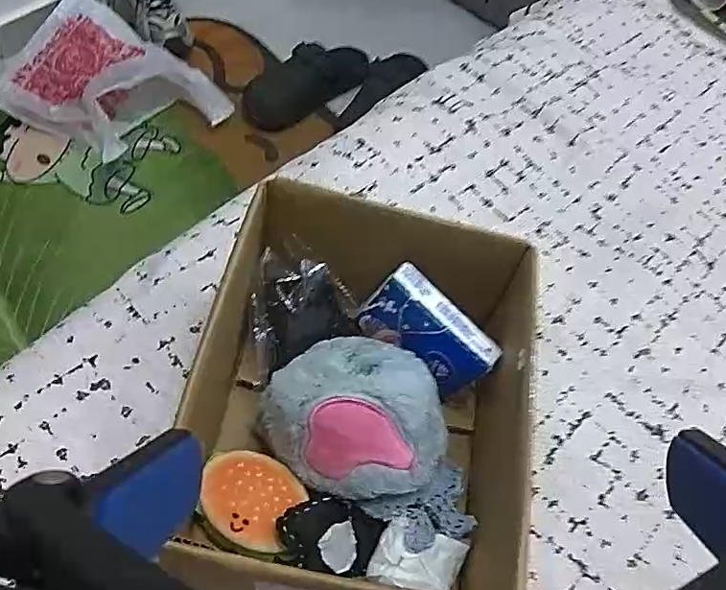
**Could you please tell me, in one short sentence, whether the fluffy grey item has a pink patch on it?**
Yes, the fluffy grey item has a pink patch on it.

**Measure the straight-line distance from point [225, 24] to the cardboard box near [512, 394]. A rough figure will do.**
approx. 48 inches

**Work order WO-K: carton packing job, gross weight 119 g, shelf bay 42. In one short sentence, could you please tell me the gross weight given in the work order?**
The gross weight given is 119 g.

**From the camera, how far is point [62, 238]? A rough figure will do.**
approx. 39 inches

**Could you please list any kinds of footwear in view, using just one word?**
Slippers

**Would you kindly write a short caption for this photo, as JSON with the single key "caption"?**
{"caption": "An open cardboard box of assorted soft items and packets on a black-and-white patterned cloth"}

